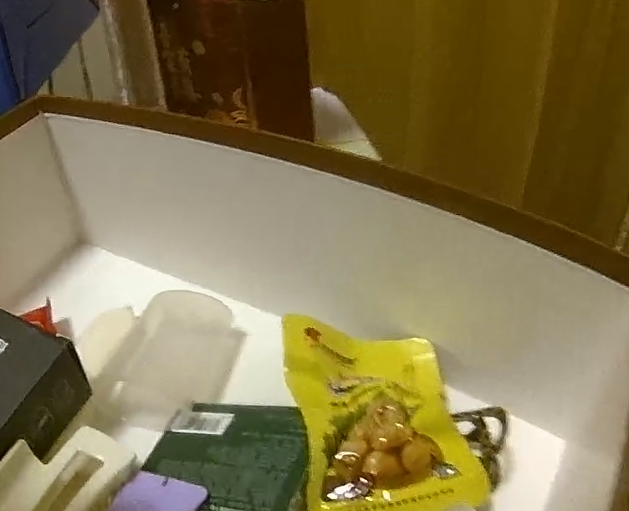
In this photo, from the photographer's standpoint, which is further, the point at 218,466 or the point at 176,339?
the point at 176,339

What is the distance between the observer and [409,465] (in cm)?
24.7

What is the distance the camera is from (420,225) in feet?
0.912

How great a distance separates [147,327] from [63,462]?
108mm

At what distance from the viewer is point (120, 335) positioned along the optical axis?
1.074 feet

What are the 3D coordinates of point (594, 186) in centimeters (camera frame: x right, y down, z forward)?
(39.4, -11.2, 81.8)

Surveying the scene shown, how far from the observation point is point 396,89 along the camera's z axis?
637 millimetres

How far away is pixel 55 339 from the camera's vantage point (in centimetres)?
26.0

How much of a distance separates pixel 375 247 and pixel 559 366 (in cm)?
10.4

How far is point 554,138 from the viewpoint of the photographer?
2.436ft

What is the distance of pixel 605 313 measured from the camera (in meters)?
0.249

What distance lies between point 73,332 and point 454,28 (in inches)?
18.94

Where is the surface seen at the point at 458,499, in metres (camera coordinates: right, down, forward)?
(0.063, 0.096, 0.241)

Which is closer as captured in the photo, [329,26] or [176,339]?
[176,339]

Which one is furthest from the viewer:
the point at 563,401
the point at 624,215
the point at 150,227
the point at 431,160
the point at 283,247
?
the point at 624,215

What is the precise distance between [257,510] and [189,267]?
179mm

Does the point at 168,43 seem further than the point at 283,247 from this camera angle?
Yes

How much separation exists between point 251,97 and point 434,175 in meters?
0.341

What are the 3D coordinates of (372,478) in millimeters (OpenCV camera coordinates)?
(26, 89, 244)

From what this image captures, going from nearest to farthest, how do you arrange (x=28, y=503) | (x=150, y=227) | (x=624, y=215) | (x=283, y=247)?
(x=28, y=503), (x=283, y=247), (x=150, y=227), (x=624, y=215)

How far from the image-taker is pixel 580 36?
0.657 metres

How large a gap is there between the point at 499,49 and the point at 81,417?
22.42 inches

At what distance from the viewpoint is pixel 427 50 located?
61.7cm
